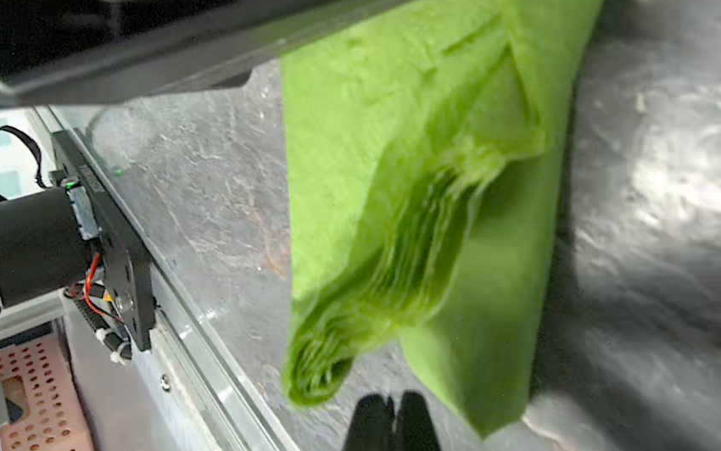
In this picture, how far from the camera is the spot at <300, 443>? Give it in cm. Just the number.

21.7

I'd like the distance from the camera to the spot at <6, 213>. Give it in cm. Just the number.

36.5

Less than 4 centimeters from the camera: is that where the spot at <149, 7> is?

nope

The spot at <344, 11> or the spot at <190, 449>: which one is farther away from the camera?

spot at <190, 449>

